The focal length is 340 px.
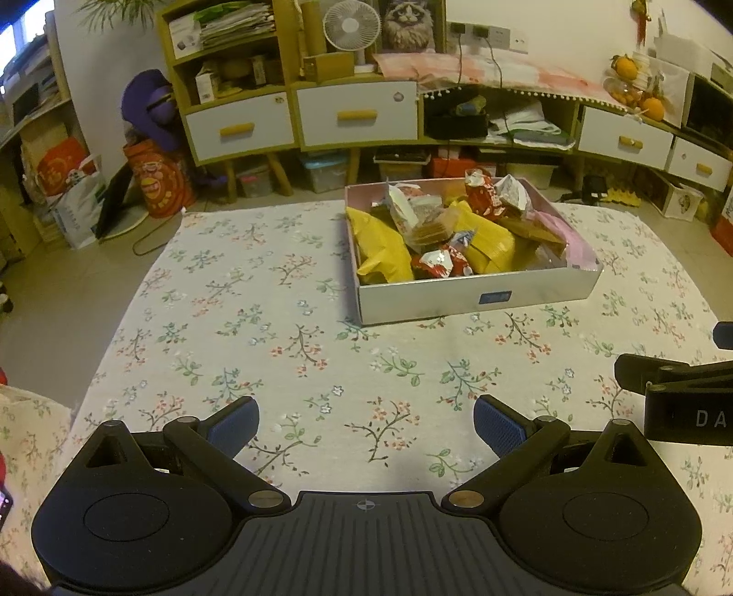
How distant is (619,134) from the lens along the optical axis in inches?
32.71

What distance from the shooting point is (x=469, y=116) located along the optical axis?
0.887 metres

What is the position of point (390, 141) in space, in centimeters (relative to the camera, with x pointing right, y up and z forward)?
(7.2, 56.1, 99.0)

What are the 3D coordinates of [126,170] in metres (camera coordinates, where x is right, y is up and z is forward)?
(-1.026, 0.624, 1.088)

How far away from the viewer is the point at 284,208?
479 millimetres

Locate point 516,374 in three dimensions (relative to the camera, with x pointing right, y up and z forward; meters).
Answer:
(0.124, -0.048, 0.266)

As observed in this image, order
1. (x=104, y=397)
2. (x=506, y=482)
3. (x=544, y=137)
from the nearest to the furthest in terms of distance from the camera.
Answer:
(x=506, y=482) < (x=104, y=397) < (x=544, y=137)

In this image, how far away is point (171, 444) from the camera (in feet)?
0.258

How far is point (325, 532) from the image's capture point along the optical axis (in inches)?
2.03

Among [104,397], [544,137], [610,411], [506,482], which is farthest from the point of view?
[544,137]

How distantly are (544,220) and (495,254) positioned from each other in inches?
2.98

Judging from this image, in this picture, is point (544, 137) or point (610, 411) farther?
point (544, 137)

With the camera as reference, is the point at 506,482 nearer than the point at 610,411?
Yes

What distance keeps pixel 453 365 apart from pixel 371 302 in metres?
0.088

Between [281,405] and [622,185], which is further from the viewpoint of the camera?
[622,185]

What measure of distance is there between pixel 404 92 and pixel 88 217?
139.8 cm

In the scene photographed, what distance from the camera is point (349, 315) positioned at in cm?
33.1

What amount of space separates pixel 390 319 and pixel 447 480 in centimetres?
15.2

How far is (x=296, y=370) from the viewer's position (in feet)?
0.955

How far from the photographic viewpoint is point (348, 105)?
89.7 centimetres

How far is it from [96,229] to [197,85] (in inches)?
30.04

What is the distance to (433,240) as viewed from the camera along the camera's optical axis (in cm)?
32.6

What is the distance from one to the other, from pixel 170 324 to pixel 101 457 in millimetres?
314
